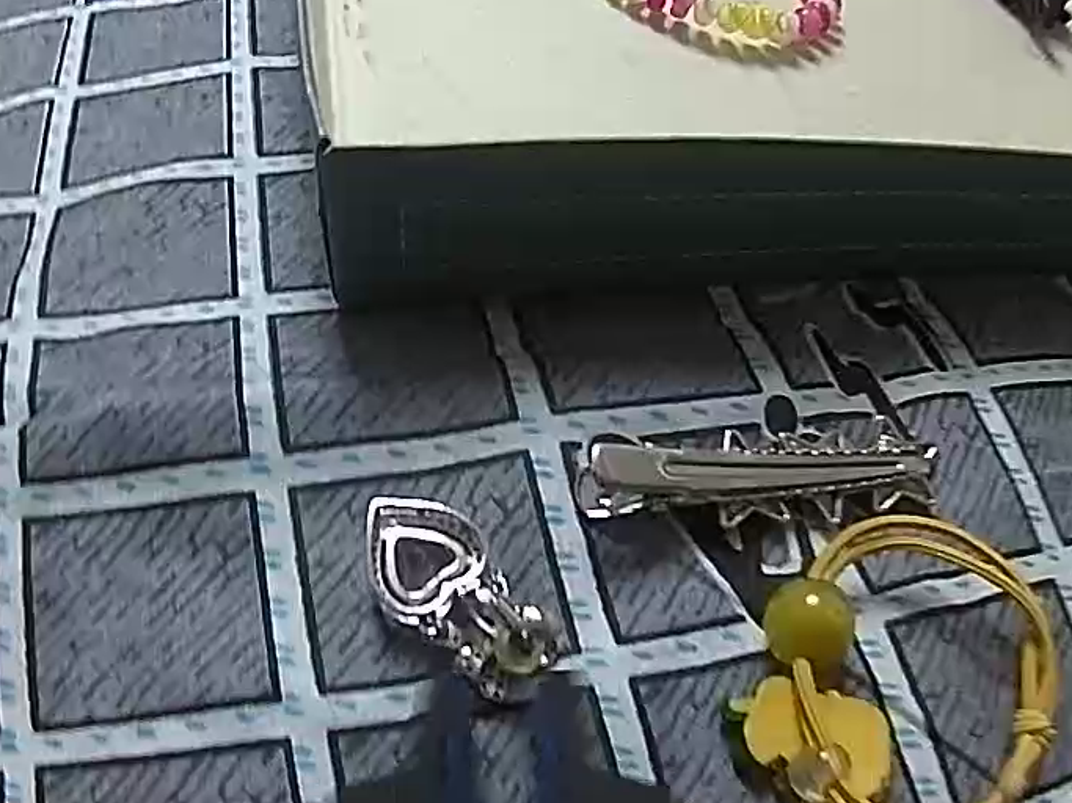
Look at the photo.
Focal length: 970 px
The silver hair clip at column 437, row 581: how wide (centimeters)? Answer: 1.6 cm
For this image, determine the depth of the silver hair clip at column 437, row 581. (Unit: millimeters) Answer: 141 mm
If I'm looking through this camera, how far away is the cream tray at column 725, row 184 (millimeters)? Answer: 157 mm
